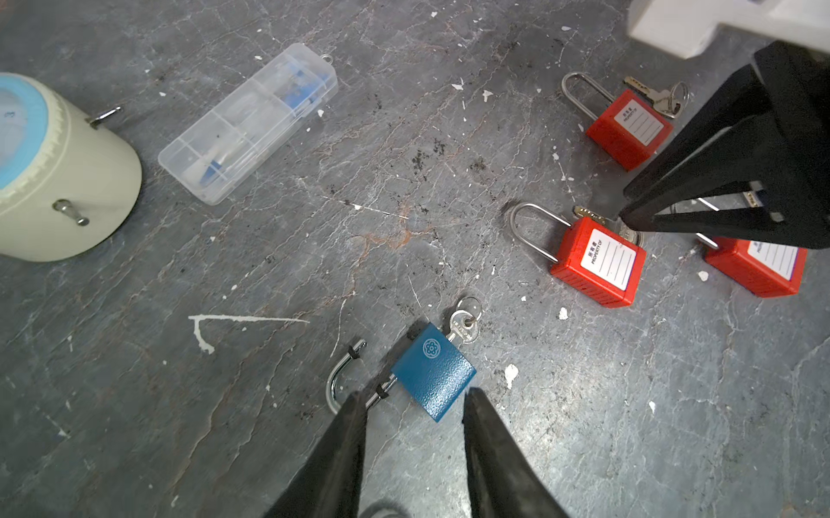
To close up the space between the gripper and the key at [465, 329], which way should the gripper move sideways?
right
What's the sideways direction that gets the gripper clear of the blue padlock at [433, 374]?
left
